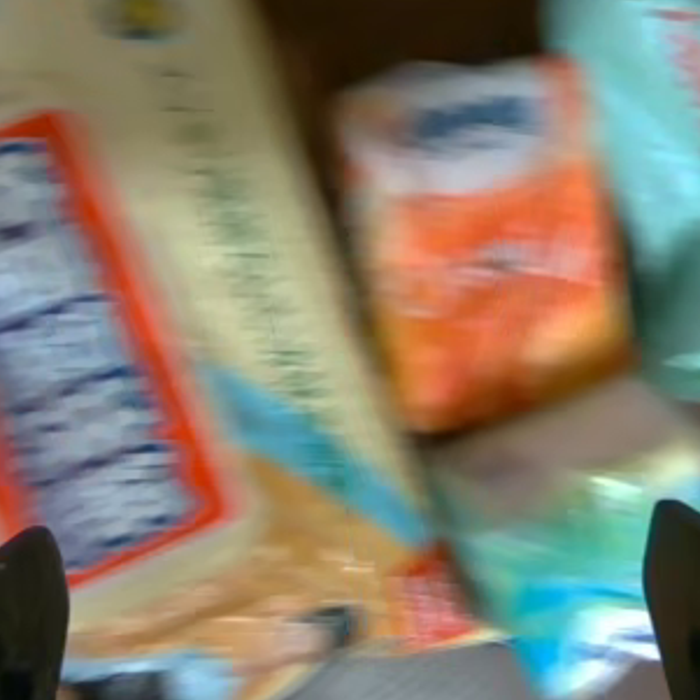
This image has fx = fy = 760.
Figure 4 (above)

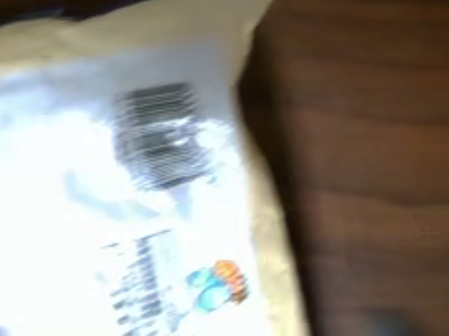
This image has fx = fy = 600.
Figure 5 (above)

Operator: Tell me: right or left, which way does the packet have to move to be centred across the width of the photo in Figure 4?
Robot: Left.
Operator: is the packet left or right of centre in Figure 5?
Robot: Left.
